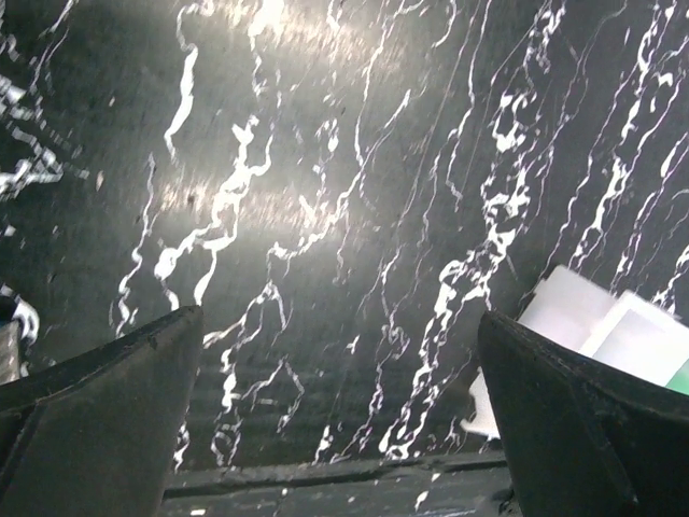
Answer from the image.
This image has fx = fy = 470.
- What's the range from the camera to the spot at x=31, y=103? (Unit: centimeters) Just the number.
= 23.6
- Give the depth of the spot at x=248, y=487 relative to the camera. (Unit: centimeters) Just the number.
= 41.2
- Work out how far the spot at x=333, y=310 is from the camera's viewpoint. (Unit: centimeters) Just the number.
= 35.7
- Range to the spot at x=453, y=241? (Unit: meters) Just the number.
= 0.368
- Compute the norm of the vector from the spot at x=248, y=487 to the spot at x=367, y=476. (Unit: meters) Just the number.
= 0.121
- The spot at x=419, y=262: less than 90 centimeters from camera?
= yes
